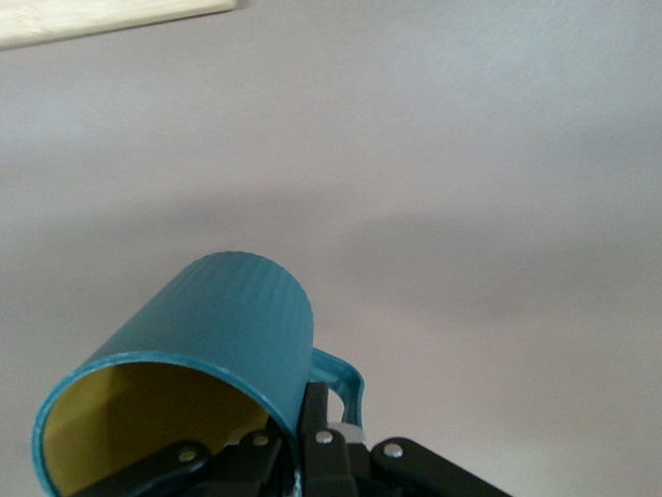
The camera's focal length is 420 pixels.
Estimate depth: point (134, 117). Approximately 316 mm
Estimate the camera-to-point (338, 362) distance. Approximately 197 mm
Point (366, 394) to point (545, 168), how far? Approximately 236 mm
